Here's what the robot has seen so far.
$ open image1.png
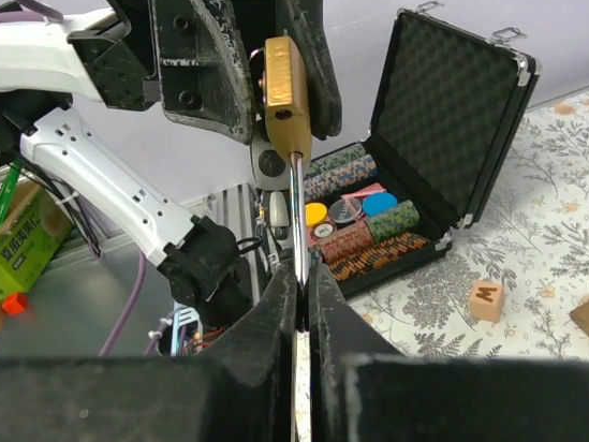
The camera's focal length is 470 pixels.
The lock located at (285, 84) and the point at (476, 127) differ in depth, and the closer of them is the lock located at (285, 84).
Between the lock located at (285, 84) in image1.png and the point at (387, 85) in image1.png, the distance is 25.7 inches.
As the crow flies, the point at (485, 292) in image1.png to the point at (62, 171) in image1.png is 18.3 inches.
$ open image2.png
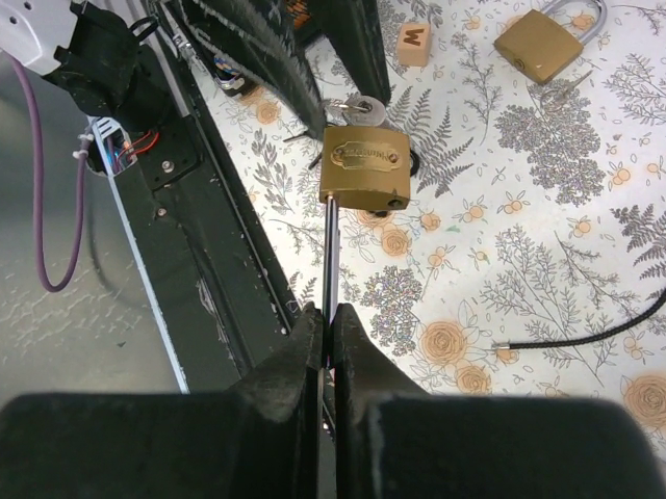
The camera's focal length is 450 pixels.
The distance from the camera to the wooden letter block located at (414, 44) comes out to 18.0 inches.
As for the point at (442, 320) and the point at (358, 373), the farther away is the point at (442, 320).
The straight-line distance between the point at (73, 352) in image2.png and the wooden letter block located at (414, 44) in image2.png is 19.9 inches.
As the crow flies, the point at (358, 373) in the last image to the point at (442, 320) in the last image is 13.8 inches.
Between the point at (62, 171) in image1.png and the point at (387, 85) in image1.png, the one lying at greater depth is the point at (387, 85) in image1.png.
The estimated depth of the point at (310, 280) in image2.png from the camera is 18.1 inches.
